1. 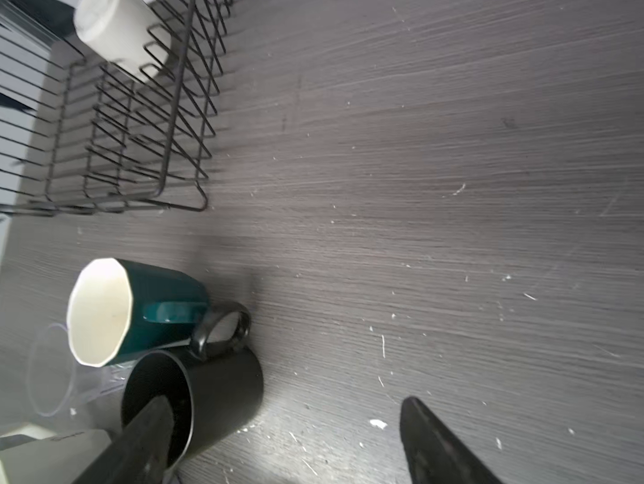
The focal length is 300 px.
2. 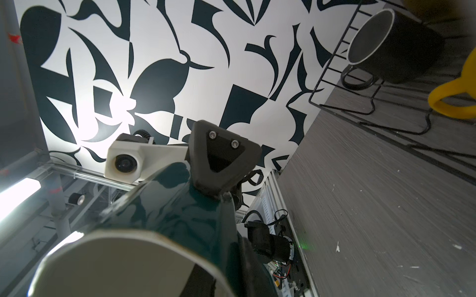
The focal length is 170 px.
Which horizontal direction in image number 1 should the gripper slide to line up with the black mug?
left

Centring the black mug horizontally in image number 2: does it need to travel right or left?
left

